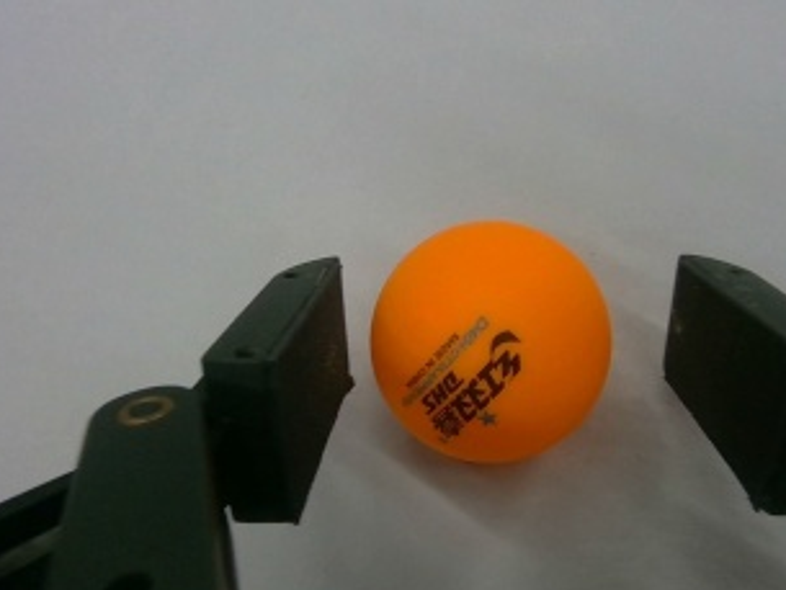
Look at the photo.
What width must the gripper clear to close on the orange ball? I need it in centimetres.
3.6cm

depth of the orange ball
I need it in centimetres.
7.7cm

